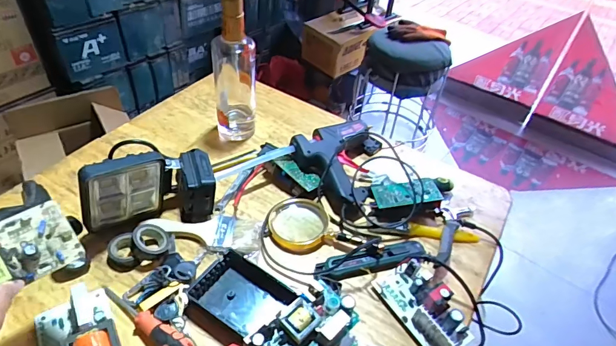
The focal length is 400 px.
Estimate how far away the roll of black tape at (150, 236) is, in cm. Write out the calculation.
Edge pixels: (132, 242), (170, 242)
True size: about 5.2 cm
Apparent size = 170 - 132 = 38 px
Distance from the camera = focal length * true size / apparent size = 400 * 5.2 / 38 = 54.7 cm
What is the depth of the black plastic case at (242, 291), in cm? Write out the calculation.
Edge pixels: (202, 272), (269, 321)
True size: about 10.5 cm
Apparent size = sqrt((269 - 202)^2 + (321 - 272)^2) = 83 px
Distance from the camera = focal length * true size / apparent size = 400 * 10.5 / 83 = 50.6 cm
